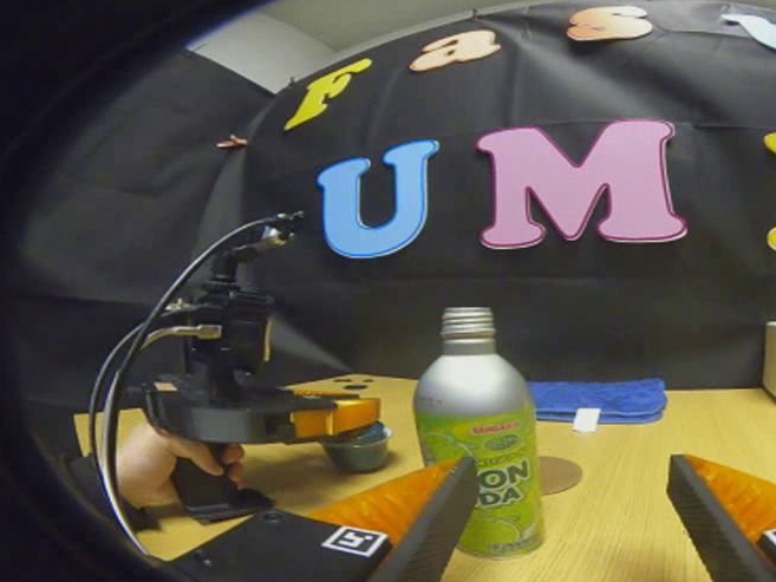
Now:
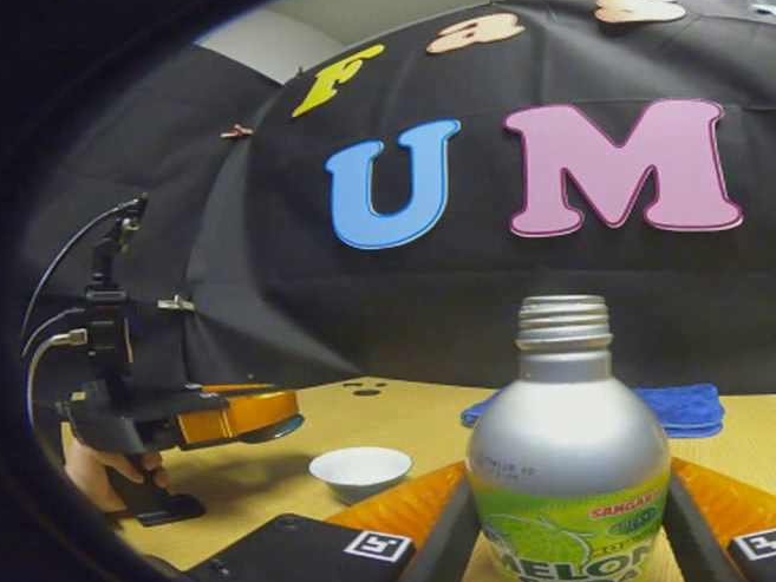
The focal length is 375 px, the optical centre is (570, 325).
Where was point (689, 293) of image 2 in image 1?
[638, 297]
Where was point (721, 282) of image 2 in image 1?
[667, 288]
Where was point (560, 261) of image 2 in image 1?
[524, 270]
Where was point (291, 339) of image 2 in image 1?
[286, 339]
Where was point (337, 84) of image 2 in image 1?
[327, 98]
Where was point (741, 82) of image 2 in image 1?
[695, 99]
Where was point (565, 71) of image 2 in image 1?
[534, 91]
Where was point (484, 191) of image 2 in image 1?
[460, 207]
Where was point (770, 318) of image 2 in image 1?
[714, 319]
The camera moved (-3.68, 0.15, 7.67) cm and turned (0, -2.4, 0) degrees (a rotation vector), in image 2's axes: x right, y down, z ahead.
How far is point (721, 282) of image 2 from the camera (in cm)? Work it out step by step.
In image 1: (667, 288)
Lens distortion: too large to triangulate
Estimated depth ≈ 51.7 cm
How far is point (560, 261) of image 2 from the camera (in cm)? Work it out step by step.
In image 1: (524, 270)
Lens distortion: too large to triangulate
Estimated depth ≈ 55.9 cm
